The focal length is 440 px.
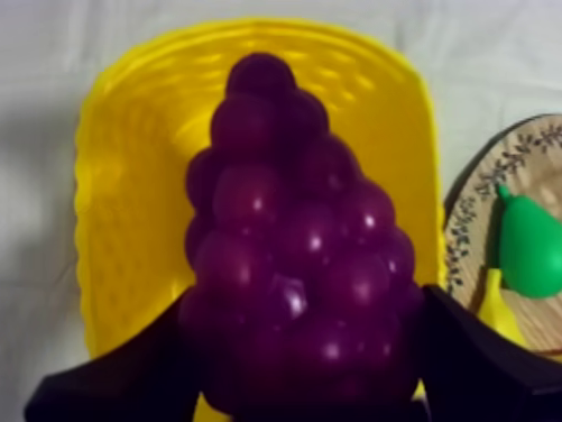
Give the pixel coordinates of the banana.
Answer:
[495,305]

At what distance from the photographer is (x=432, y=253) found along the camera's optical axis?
223 millimetres

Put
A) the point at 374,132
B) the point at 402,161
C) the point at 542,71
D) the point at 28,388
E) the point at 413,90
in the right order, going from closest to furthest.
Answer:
the point at 413,90 → the point at 402,161 → the point at 374,132 → the point at 28,388 → the point at 542,71

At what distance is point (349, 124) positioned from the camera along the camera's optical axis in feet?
0.990

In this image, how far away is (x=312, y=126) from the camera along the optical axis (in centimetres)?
11.3

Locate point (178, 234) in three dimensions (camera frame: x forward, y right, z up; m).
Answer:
(0.315, -0.075, -0.017)

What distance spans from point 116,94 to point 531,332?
0.385m

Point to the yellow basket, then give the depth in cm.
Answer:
(121, 225), 25.3 cm

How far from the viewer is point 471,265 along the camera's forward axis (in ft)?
1.077

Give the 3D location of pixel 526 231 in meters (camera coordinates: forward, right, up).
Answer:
(0.297, 0.190, -0.016)

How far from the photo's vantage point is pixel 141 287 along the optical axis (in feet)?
0.903

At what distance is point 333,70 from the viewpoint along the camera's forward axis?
26.2 cm

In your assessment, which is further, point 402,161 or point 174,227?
point 174,227

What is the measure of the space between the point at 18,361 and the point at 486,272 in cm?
40.0

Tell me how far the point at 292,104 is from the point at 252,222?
0.113 feet

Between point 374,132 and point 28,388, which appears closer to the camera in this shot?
point 374,132

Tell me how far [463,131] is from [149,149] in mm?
251

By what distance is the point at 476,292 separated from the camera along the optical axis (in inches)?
12.94

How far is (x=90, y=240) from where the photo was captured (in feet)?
0.671
